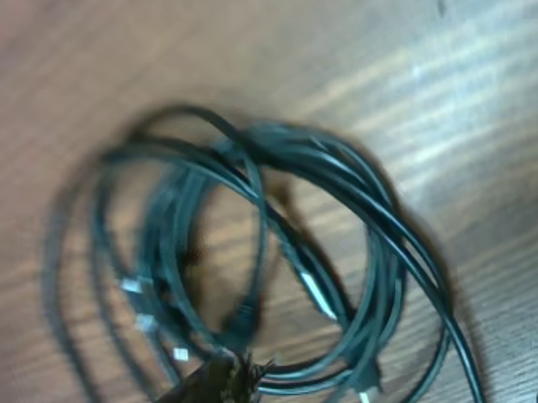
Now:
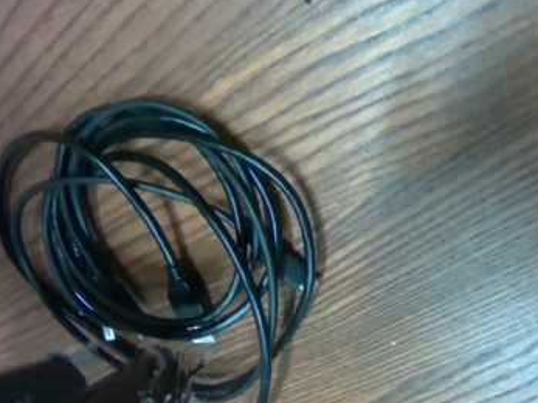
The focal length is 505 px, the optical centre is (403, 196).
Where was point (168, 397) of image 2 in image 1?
on the gripper
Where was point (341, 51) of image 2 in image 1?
[468, 61]
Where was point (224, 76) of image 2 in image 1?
[338, 81]
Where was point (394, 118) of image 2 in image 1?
[516, 133]
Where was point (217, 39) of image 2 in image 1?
[338, 43]
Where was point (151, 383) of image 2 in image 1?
on the gripper
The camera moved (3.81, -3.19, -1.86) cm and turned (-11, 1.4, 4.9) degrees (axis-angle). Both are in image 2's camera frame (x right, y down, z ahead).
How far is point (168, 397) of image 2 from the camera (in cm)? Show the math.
Same point in image 1: it moves with the camera, so can't triangulate
Depth by eye ≈ 8.9 cm
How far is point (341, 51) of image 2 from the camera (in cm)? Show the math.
Same point in image 1: (468, 61)
Lens distortion: small
Without the rotation = (468, 61) rotated by (11, -1.4, -4.9) degrees = (443, -54)
Parallax in y = -54 − 51 = -105 px
Pixels from centre = -54 − 196 = -250 px
Depth = (focal length × move down − pixels from centre × move ahead) ÷ parallax = (505 × (-3.19) − (-250) × (-1.86)) ÷ (-105) = (-1610.95 − 465) ÷ (-105) = -2075.95 ÷ (-105) = 19.8 cm
